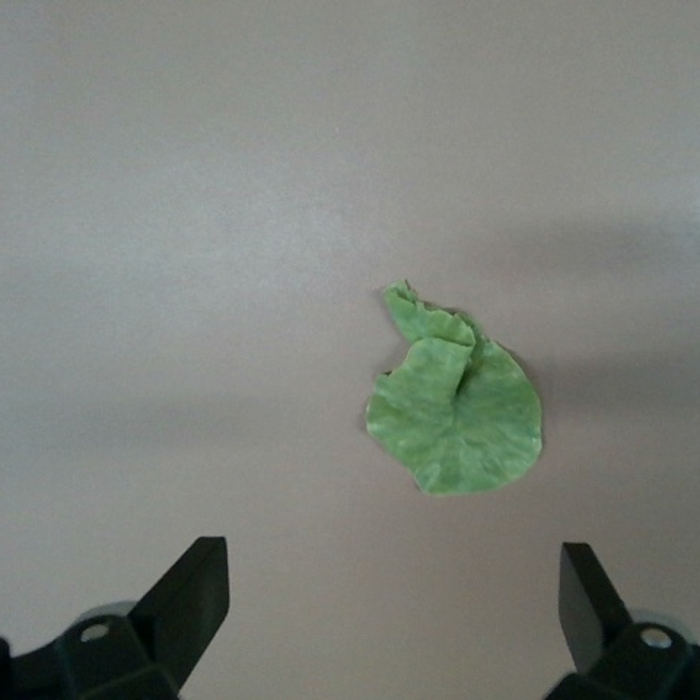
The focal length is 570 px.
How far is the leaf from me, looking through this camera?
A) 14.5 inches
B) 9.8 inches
A)
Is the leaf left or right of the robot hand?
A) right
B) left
A)
